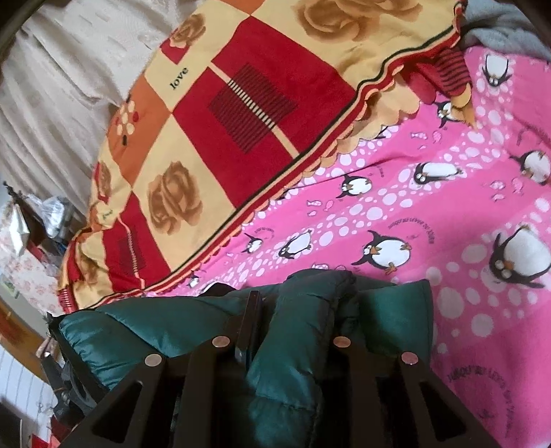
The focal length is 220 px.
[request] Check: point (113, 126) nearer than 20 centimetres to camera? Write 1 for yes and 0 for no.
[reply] 0
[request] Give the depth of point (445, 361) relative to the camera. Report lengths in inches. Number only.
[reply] 2.9
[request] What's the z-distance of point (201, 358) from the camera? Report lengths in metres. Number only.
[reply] 0.067
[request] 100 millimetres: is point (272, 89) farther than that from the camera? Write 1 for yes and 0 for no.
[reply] 1
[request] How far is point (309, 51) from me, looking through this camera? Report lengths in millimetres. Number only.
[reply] 265
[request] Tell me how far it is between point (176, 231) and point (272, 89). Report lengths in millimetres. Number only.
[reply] 352
